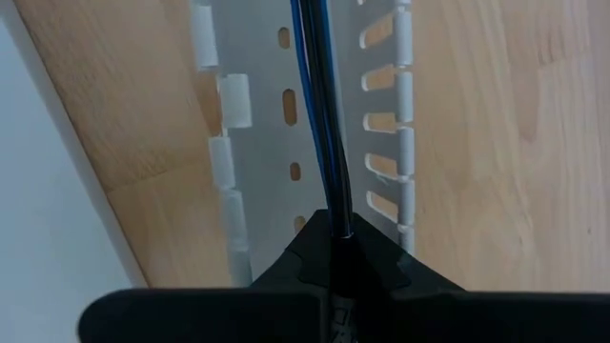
more distant of the surface at <544, 226> / the slotted duct at <258, 143> ... the surface at <544, 226>
the slotted duct at <258, 143> → the surface at <132, 30> length ... 6 cm
dist the surface at <5, 310> to the surface at <497, 158> ... 21 cm
the surface at <544, 226> / the surface at <199, 222> distance ... 16 cm
the surface at <132, 30> depth estimate ... 11 cm
